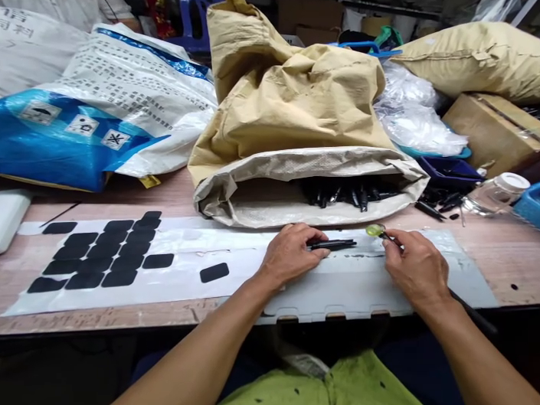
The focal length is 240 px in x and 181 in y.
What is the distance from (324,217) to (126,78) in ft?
1.908

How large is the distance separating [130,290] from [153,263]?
4.9 centimetres

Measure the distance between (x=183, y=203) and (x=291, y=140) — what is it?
0.270 metres

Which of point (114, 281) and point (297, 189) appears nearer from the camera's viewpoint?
point (114, 281)

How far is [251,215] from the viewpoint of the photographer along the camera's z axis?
471 millimetres

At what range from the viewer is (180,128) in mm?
614

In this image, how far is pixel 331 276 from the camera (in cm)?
40.2

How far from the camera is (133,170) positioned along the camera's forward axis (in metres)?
0.467

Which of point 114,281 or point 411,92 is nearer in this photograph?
point 114,281

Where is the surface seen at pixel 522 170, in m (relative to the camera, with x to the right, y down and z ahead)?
(0.559, -0.087, 0.422)

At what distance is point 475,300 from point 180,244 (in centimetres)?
49.5

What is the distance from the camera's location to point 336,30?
2.421 m

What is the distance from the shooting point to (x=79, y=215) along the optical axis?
0.521 m

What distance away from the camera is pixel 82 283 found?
17.25 inches

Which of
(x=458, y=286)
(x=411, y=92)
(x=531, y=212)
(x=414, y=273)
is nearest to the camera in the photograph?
(x=414, y=273)

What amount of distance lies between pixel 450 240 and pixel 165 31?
3.467 meters

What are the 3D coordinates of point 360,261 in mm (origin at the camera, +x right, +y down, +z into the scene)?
(156, 135, 414)

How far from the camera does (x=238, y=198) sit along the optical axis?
1.647 ft

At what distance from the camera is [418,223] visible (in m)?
0.462

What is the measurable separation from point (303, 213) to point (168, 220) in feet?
0.791

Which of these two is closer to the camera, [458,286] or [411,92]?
[458,286]

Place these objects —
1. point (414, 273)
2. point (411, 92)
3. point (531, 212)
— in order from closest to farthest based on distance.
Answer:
point (414, 273), point (531, 212), point (411, 92)

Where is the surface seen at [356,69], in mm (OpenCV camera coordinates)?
(142, -299, 350)
